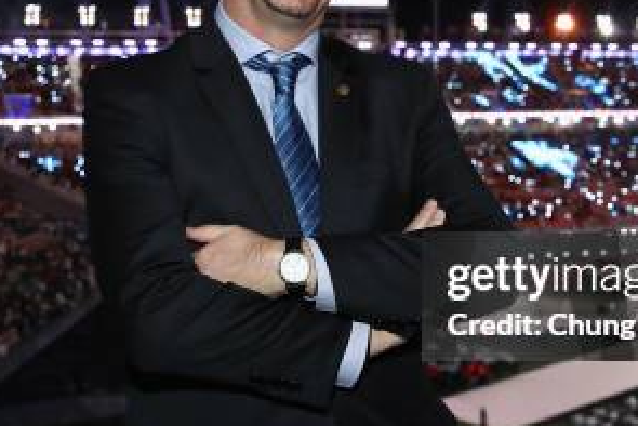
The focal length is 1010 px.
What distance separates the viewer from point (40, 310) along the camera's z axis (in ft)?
70.4

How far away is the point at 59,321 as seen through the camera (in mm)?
21681

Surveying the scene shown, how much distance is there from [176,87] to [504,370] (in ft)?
52.3

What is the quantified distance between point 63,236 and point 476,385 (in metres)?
15.5

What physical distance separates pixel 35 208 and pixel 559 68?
3418 centimetres

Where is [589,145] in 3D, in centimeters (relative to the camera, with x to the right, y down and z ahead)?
(1430, -357, 5343)

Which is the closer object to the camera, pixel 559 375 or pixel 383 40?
pixel 559 375

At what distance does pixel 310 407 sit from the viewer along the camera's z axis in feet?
7.26

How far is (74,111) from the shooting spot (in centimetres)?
4974

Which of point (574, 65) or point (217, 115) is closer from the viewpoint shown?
point (217, 115)

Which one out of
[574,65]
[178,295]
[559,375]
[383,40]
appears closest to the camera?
[178,295]

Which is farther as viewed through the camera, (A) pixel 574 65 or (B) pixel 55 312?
(A) pixel 574 65

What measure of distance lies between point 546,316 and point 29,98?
50022 millimetres

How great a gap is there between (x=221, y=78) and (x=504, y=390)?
1494 cm

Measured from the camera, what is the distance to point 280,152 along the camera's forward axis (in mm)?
2356

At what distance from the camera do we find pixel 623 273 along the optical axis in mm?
2296

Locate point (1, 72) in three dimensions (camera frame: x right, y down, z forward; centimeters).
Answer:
(-1679, -742, 5256)

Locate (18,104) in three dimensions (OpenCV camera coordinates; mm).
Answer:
(-14713, -5294, 48811)

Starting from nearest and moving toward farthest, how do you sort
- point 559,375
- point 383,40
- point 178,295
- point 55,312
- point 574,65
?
1. point 178,295
2. point 559,375
3. point 55,312
4. point 383,40
5. point 574,65

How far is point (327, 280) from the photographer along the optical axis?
2186 mm

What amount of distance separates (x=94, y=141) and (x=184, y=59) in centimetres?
29

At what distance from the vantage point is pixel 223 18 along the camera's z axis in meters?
2.44

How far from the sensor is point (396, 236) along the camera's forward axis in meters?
2.25
